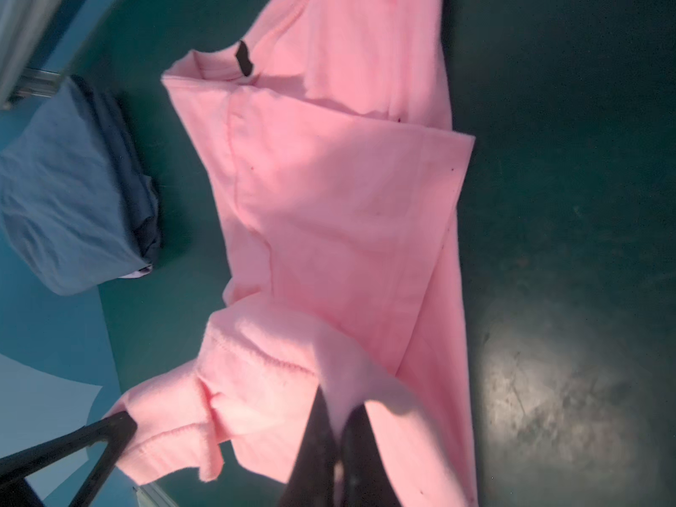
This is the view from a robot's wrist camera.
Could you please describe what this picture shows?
A pink garment is partly folded on a dark green surface, with dark gripper parts touching it near the bottom and a folded blue-grey cloth off to the left.
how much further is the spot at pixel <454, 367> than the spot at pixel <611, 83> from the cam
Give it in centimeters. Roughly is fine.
Around 5cm.
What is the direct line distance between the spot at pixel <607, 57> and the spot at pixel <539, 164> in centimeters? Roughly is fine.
Around 4cm.
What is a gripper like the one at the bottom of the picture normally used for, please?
Grasping and holding objects.
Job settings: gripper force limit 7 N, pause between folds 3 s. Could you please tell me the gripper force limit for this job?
7 N
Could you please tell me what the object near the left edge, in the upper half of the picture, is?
It is a folded piece of blue-grey fabric.
